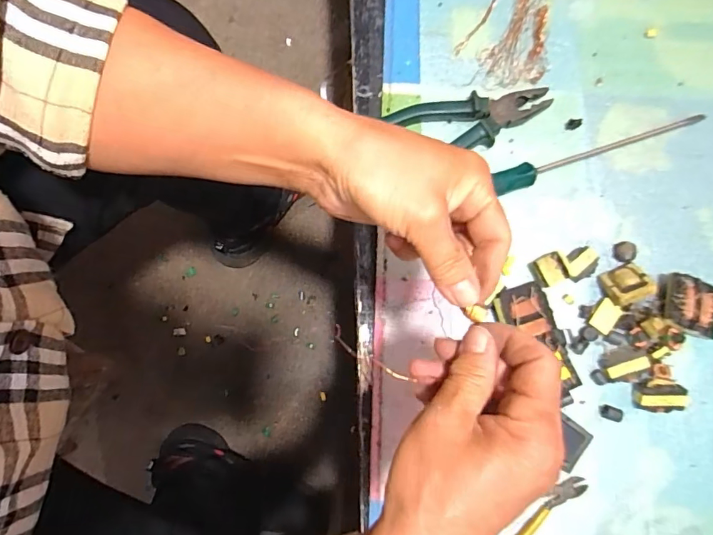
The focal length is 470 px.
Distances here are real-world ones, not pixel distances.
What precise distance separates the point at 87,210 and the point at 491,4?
0.449 m

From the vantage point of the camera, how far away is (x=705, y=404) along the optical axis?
44.1cm

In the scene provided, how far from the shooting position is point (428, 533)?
20.1 cm

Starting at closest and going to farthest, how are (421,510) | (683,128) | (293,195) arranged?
(421,510), (683,128), (293,195)

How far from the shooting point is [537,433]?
21.2cm

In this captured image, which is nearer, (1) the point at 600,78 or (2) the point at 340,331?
(1) the point at 600,78

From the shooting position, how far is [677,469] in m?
0.431

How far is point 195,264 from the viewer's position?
751mm

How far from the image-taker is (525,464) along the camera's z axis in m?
0.206

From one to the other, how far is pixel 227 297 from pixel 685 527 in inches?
24.46

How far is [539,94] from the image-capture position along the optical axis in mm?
477

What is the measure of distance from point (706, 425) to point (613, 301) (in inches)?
5.51

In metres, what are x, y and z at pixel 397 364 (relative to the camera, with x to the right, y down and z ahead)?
(0.039, 0.092, 0.451)

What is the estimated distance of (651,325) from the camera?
436 millimetres

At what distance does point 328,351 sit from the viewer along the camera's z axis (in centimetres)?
73.0

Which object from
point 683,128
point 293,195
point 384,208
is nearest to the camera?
point 384,208

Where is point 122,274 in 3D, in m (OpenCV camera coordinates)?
(-0.366, 0.011, 0.739)

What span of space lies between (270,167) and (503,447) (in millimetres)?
182

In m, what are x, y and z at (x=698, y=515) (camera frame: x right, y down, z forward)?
(0.307, 0.223, 0.425)

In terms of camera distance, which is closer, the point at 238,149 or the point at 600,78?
the point at 238,149

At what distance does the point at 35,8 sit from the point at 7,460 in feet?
0.719

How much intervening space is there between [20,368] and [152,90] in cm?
16.3
